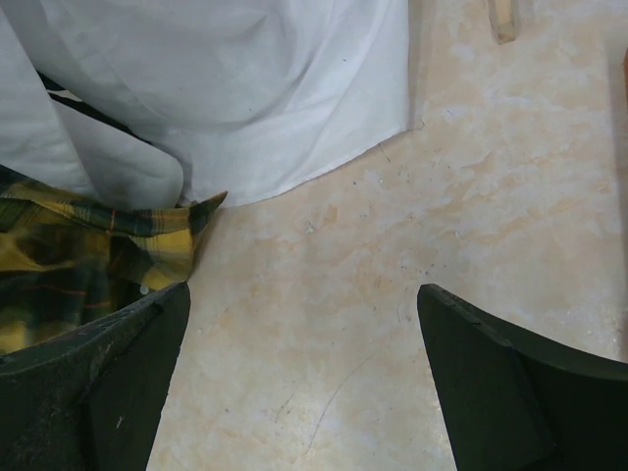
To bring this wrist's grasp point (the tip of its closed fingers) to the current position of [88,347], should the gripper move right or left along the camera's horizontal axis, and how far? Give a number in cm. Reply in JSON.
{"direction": "left", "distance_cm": 4.6}

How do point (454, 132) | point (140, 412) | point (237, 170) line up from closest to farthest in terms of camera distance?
point (140, 412)
point (454, 132)
point (237, 170)

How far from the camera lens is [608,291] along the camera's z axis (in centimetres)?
25.9

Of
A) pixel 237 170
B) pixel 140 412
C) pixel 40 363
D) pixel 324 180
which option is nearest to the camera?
pixel 40 363

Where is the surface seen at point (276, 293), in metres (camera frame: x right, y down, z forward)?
(-0.038, 0.055, 0.388)

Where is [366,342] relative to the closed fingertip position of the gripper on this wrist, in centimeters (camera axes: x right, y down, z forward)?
(4.9, 7.0, 18.5)

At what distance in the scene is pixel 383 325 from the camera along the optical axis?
1.081 ft

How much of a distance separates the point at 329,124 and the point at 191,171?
176mm

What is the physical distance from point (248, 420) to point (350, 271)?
180 mm

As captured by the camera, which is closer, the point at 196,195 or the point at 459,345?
the point at 459,345

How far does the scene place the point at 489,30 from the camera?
0.332 metres

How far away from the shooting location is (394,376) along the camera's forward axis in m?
0.317

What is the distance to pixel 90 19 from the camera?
283 mm

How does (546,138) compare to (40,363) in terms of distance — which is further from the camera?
(546,138)

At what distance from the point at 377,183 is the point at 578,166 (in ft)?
0.513

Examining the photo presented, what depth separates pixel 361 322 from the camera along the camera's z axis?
33.9cm

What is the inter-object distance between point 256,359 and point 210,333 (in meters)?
0.068

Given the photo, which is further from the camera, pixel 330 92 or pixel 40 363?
pixel 330 92

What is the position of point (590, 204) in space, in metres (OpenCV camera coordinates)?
(0.199, -0.025, 0.273)

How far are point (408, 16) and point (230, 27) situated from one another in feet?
0.531

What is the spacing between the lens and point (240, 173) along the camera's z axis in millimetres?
434

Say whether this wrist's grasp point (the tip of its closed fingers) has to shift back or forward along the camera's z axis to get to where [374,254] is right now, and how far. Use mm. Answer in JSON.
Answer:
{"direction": "forward", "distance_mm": 196}

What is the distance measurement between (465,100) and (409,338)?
0.686 feet

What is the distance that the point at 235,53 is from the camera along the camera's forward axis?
1.209 ft

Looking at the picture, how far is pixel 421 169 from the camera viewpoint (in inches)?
13.32

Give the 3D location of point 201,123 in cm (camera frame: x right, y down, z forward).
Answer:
(-12.2, -12.6, 41.8)

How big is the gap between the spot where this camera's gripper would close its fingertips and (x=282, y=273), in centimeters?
24.2
